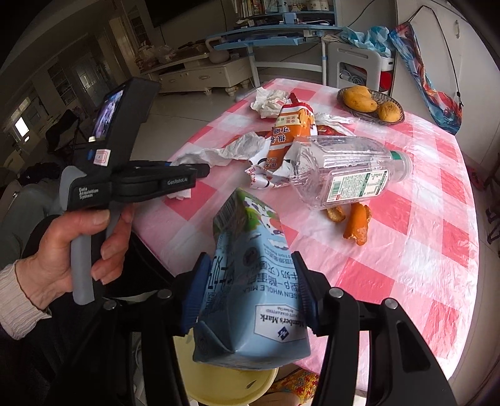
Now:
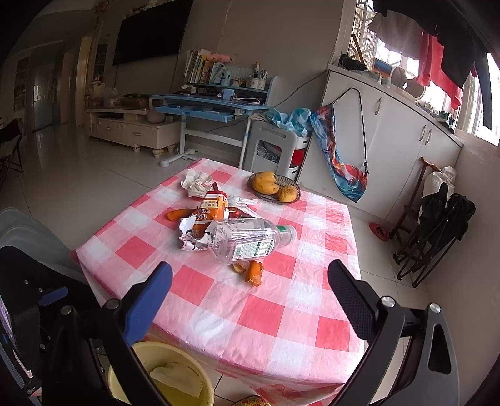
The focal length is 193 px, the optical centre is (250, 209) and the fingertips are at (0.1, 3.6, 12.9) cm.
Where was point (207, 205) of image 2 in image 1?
[286, 123]
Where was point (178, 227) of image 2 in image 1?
[248, 157]
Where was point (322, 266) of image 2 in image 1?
[442, 218]
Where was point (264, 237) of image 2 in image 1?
[373, 166]
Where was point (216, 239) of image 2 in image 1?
[301, 168]
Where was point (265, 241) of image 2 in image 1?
[376, 173]
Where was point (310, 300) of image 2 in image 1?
[426, 273]
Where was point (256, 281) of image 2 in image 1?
[360, 237]
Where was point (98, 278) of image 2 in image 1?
[140, 238]
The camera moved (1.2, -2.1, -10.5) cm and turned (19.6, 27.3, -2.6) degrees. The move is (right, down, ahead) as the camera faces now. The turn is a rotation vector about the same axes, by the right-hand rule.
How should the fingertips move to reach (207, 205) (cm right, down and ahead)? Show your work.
In image 1: (286, 123)
Lens distortion: too large to triangulate
Depth ≈ 34.0 cm
Right of the camera = (x - centre x) × depth / focal length = (207 - 250) × 34.0 / 193 = -7.6 cm
Down from the camera = (y - centre y) × depth / focal length = (205 - 209) × 34.0 / 193 = -0.7 cm
From the fingertips = (right, down, depth) - fingertips = (-7.6, -0.7, 34.0) - (0.1, 3.6, 12.9) = (-7.7, -4.3, 21.1) cm
Would the fingertips close on that exact spot? no
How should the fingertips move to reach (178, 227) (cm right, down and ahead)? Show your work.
In image 1: (248, 157)
Lens distortion: too large to triangulate
Depth ≈ 32.1 cm
Right of the camera ≈ -12.5 cm
Down from the camera ≈ 3.1 cm
From the fingertips = (right, down, depth) - fingertips = (-12.5, 3.1, 32.1) - (0.1, 3.6, 12.9) = (-12.6, -0.5, 19.2) cm
Would the fingertips close on that exact spot? no
